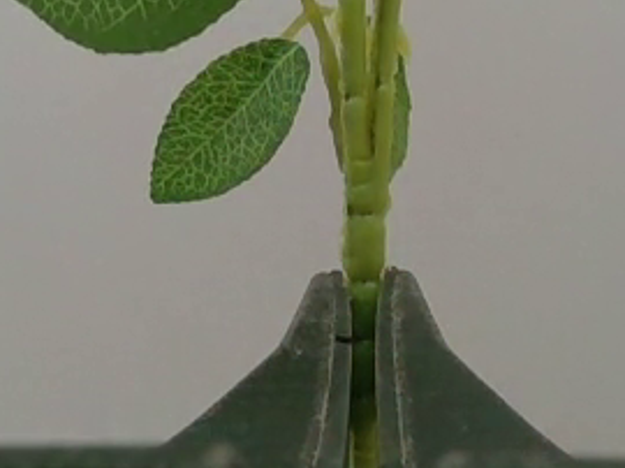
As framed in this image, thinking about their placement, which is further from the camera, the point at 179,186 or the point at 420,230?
the point at 420,230

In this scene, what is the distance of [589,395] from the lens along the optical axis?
545mm

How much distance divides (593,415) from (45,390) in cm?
32.8

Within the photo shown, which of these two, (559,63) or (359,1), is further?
(559,63)

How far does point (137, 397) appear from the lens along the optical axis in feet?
1.81

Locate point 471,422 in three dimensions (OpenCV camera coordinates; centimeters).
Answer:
(1.5, 1.8, 8.6)

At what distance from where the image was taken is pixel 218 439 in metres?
0.08

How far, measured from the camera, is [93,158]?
51.8 cm

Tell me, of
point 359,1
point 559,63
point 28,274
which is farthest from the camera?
point 28,274

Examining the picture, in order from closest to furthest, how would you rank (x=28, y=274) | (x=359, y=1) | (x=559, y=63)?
(x=359, y=1), (x=559, y=63), (x=28, y=274)

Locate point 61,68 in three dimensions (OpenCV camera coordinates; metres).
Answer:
(-0.137, -0.091, 0.504)

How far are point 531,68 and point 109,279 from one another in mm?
268

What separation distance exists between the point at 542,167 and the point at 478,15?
95 mm

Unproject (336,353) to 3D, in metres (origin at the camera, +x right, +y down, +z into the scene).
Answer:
(0.003, 0.014, 0.109)

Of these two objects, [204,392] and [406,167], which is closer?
[406,167]

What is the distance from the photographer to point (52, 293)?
538 mm

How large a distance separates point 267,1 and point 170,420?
25.2 cm

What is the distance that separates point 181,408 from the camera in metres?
0.55

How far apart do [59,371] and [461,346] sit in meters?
0.24

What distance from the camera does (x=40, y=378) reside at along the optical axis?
0.55 metres

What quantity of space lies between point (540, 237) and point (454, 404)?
0.45 m

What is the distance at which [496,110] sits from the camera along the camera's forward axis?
1.645 feet

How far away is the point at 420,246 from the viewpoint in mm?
526
